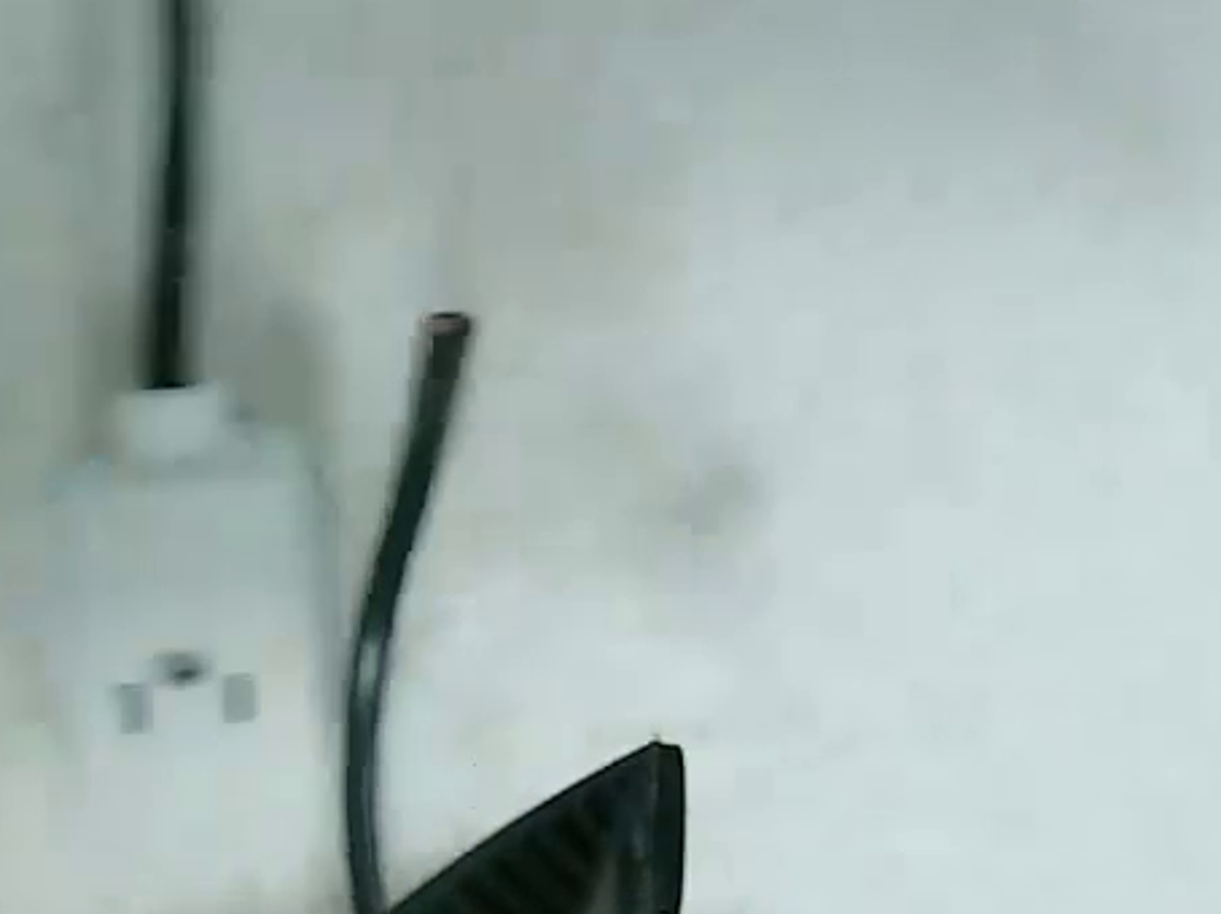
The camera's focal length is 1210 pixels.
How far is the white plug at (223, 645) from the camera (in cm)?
16.0
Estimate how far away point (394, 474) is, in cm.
16.2
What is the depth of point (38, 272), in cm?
14.7
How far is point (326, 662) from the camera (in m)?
0.17
